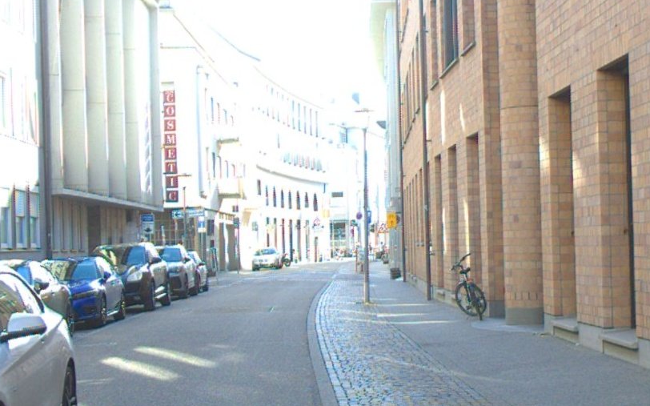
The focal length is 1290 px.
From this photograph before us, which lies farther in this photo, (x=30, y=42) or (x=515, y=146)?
(x=30, y=42)

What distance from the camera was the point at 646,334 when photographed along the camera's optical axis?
1453 centimetres

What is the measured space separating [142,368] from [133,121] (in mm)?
35945

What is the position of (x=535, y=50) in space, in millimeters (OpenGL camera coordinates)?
(3576, 2465, -21820)

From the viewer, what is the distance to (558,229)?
19.2 meters

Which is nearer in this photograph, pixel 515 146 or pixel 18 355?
pixel 18 355

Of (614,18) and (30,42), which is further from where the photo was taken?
(30,42)

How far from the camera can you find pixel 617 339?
15.7 meters

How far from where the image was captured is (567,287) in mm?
19191

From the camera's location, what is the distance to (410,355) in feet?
57.8

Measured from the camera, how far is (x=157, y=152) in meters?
57.8

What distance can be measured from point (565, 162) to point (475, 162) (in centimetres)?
751

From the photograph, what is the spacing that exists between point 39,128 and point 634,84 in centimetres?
2410

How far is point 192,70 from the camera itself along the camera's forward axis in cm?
6934

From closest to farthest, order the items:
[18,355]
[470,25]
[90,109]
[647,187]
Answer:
[18,355] → [647,187] → [470,25] → [90,109]

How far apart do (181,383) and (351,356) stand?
361 centimetres

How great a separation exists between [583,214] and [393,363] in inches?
132

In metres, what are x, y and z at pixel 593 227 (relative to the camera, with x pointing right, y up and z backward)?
(3.53, -0.30, -16.83)

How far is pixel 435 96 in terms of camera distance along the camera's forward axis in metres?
32.6

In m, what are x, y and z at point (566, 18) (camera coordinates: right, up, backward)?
(3.40, 2.47, -18.05)

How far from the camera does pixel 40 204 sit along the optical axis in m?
35.7

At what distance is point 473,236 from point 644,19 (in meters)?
12.8

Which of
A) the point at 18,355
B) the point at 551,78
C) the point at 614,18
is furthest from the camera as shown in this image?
the point at 551,78
